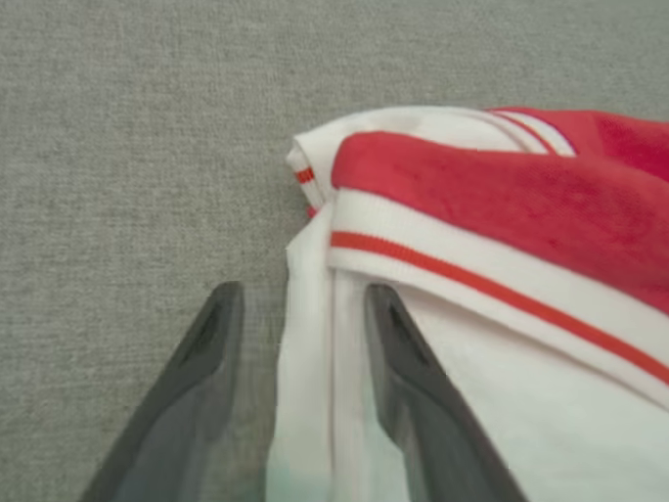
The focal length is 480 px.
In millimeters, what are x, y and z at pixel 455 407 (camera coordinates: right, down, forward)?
(19, 25, 76)

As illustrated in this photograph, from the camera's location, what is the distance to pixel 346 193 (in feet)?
0.372

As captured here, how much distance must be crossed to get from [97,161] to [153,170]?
1.5 centimetres

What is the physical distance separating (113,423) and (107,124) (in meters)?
0.083

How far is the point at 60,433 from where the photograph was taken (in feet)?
0.308

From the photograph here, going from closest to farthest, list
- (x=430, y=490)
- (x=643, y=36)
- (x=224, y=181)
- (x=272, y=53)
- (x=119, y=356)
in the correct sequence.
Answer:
(x=430, y=490) → (x=119, y=356) → (x=224, y=181) → (x=272, y=53) → (x=643, y=36)

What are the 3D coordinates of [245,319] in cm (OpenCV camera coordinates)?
(-2.2, 1.7, 11.6)

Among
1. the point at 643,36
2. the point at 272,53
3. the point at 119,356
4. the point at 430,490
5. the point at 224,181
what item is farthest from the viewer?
the point at 643,36

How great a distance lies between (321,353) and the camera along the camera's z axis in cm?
10.5

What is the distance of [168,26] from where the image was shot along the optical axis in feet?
0.519

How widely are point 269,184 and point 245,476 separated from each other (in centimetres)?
7.8

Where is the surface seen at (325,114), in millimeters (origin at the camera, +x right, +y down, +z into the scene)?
(-3, -44, 157)

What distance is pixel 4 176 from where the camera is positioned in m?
0.117

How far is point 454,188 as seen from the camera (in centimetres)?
11.4

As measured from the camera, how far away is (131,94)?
0.140m

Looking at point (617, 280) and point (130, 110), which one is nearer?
point (617, 280)

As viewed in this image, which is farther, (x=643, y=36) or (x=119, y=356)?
(x=643, y=36)

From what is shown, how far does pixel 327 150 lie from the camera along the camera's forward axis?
12.1cm

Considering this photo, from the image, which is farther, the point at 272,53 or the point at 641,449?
the point at 272,53

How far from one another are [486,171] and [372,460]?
7.0 centimetres

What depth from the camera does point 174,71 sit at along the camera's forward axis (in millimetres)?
149

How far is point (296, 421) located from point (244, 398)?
0.015 metres
